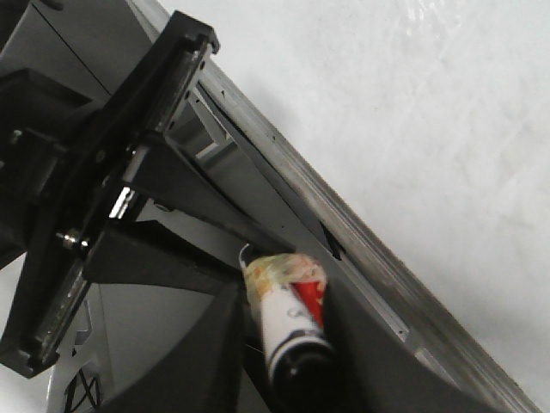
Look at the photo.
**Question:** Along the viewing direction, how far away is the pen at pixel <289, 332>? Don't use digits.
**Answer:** Nine centimetres

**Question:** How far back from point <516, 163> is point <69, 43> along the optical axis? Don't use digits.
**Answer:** Seventy-four centimetres

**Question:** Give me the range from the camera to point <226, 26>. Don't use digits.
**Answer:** Thirty-one centimetres

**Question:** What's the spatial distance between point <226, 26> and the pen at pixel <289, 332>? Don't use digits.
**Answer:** Twenty-seven centimetres

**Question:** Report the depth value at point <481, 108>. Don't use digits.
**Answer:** Nineteen centimetres

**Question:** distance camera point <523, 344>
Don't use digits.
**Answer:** Nineteen centimetres

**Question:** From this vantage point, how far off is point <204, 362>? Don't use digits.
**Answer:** Seven centimetres

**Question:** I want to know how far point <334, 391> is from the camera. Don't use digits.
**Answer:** Nine centimetres

